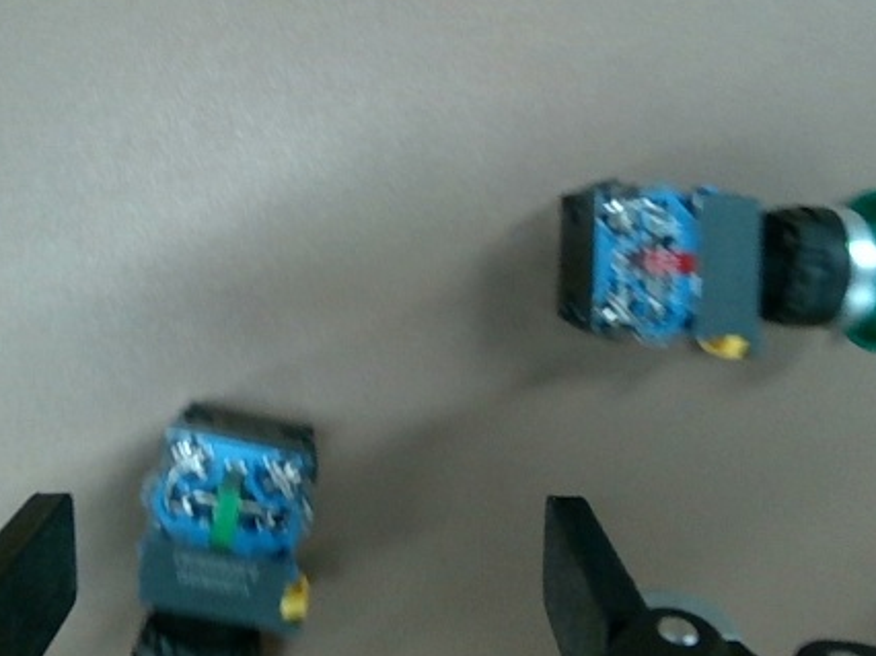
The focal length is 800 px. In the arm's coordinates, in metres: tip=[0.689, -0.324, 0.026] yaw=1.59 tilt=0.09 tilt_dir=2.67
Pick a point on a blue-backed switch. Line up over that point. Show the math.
Blue-backed switch: pixel (225, 545)
Where the gripper would land: (313, 491)
Error right in the image ≈ -0.019 m
Error up in the image ≈ -0.011 m
Image right, in the arm's axes = (cos(yaw), sin(yaw)) = (cos(1.59), sin(1.59)) = (-0.019, 1.000)
Image up, in the arm's axes = (-sin(yaw), cos(yaw)) = (-1.000, -0.019)
Move = error right * image right + error up * image up = -0.019 * (-0.019, 1.000) + (-0.011) * (-1.000, -0.019) = (0.011, -0.019) m
Goal = tip + move = (0.689, -0.324) + (0.011, -0.019) = (0.700, -0.343) m
Distance to move = sqrt(0.011^2 + (-0.019)^2) = 0.022 m
Lined up before moving (within 0.02 m)? 0.022 >= 0.02, so no
